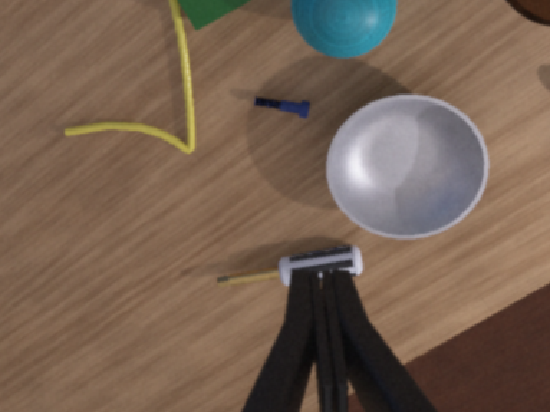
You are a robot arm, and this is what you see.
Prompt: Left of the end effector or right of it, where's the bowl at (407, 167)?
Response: right

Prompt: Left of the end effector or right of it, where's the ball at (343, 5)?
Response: right

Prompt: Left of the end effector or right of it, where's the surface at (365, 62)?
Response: right

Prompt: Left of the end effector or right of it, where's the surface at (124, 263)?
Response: left

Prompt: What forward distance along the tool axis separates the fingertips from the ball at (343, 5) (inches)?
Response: 10.0 inches

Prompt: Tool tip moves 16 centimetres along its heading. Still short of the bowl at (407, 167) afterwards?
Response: yep

